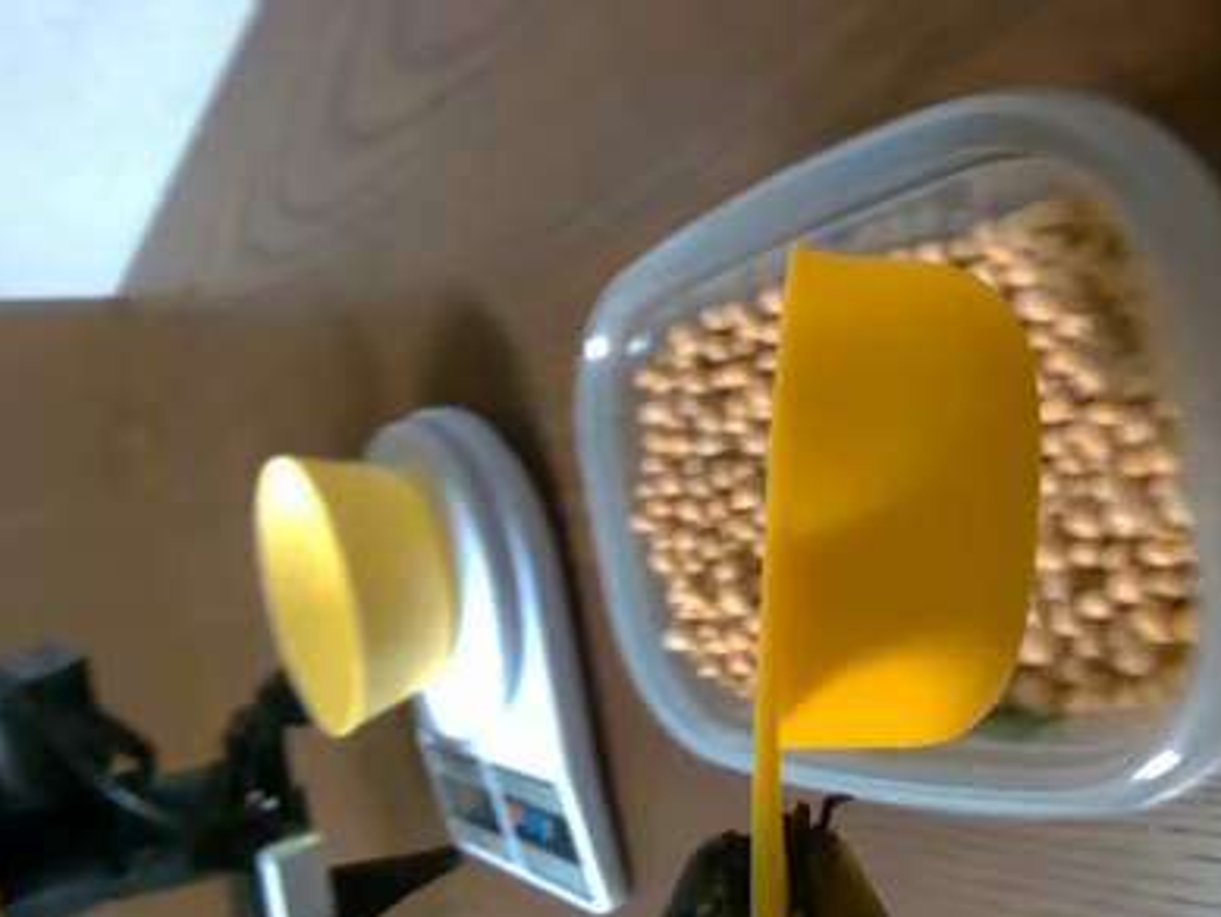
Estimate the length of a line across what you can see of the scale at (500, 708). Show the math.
Physical size: about 21.9 cm
Edge pixels: (438, 410), (535, 884)
Size in the image = sqrt((535 - 438)^2 + (884 - 410)^2) = 484 px
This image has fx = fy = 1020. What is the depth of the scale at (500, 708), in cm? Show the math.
Distance = focal length * physical size / size in the image = 1020 * 21.9 / 484 = 46.2 cm
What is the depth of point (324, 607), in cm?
47.0
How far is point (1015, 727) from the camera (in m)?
0.185
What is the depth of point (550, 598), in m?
0.412
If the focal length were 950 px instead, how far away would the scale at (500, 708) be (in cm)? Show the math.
Distance = focal length * physical size / size in the image = 950 * 21.9 / 484 = 43.0 cm
